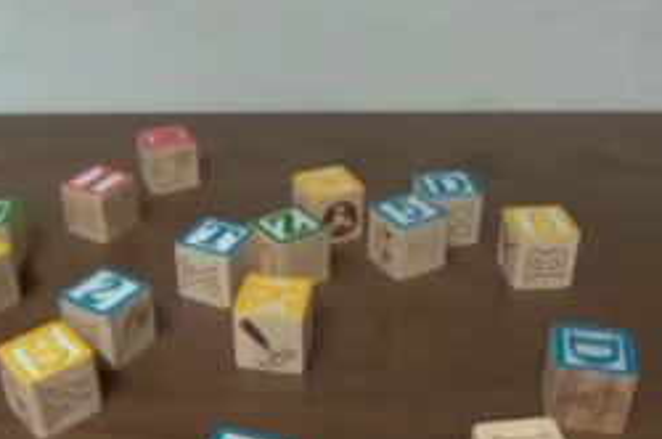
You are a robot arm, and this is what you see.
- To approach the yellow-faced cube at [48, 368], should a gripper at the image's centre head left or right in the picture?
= left
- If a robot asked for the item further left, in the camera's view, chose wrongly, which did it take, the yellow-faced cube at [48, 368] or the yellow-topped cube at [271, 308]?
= the yellow-topped cube
